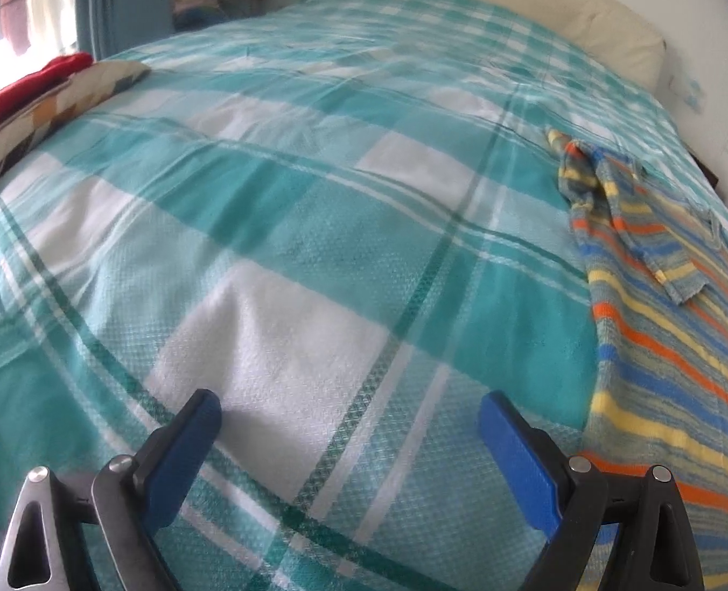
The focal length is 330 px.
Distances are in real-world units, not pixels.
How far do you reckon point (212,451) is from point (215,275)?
Around 7.5 centimetres
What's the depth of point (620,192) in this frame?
Around 19.1 centimetres
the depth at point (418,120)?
Around 25.9 centimetres
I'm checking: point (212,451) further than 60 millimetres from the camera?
Yes
